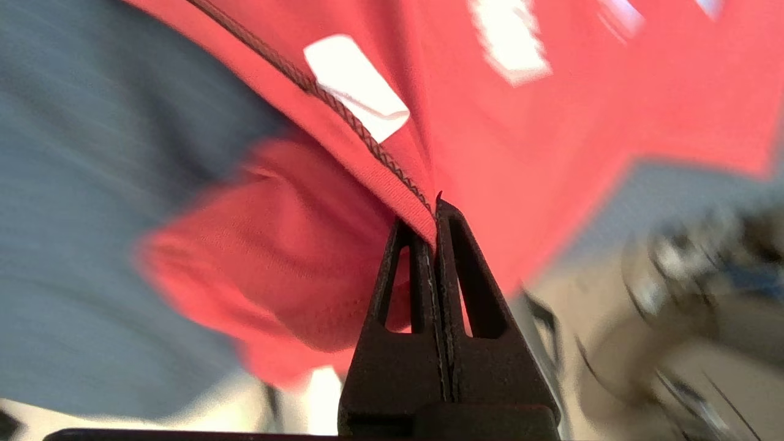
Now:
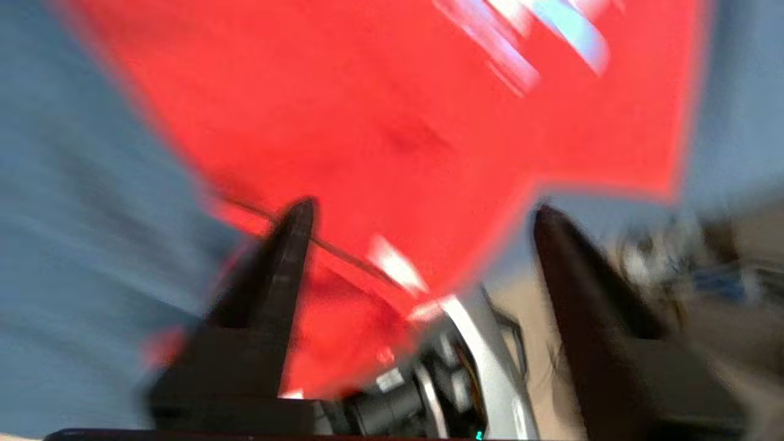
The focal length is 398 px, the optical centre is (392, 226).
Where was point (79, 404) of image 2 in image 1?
[104, 370]
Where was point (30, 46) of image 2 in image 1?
out of view
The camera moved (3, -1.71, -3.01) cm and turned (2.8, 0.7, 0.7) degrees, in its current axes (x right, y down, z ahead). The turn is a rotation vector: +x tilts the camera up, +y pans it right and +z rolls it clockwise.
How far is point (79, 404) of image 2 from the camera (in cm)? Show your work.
Same point in image 1: (104, 370)
Lens distortion: small
Without the rotation = (104, 370) rotated by (-2.8, -0.7, -0.7) degrees = (93, 398)
Disparity in x = 93 - 79 = 14 px
Pixels from centre = 93 - 392 = -299 px
Depth = (focal length * move right - pixels from centre * move ahead) / disparity = (398 * 3 - (-299) * (-3.01)) / 14 = (1194 - 899.99) / 14 = 294.01 / 14 = 21.0 cm
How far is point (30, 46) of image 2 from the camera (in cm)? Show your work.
Same point in image 1: out of view, so can't triangulate
Depth ~ 14.7 cm
